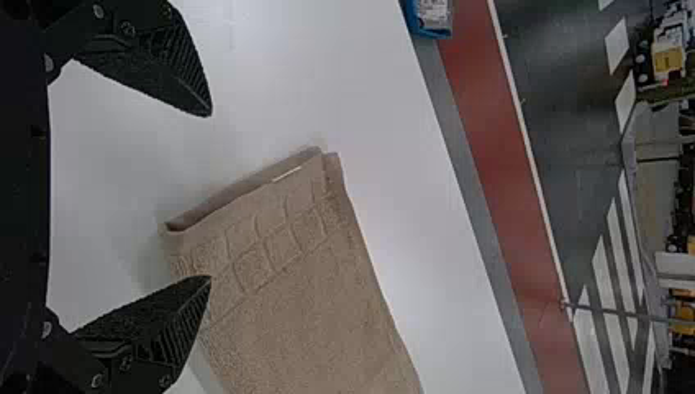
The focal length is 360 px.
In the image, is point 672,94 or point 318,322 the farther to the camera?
point 672,94

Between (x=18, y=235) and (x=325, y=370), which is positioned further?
(x=325, y=370)

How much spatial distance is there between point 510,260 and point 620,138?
4.37 m

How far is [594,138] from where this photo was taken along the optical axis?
430.4 centimetres

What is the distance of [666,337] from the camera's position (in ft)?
19.91

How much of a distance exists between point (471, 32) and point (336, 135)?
2.38 meters

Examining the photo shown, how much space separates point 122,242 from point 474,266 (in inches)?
17.33

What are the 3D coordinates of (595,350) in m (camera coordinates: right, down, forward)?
(2.613, 1.631, 3.698)

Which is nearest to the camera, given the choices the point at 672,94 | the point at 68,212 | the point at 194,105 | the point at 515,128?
the point at 194,105

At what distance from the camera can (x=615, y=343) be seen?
4272mm

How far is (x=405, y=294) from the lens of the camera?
401 millimetres

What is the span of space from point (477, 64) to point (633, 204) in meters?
4.98

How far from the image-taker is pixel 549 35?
11.215ft

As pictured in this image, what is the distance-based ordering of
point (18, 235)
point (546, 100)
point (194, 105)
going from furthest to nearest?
point (546, 100)
point (194, 105)
point (18, 235)

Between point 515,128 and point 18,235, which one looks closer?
point 18,235

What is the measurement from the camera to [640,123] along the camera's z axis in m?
6.24

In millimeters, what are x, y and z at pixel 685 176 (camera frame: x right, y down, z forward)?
(7507, -423, 7804)

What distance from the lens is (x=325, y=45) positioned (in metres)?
0.34

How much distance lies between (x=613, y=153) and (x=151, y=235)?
6212 millimetres

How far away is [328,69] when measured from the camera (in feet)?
1.12

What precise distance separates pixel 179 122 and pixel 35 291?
0.17m

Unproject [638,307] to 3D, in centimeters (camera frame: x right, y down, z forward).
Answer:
(447.6, 172.7, 540.7)

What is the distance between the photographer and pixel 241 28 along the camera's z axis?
281 millimetres
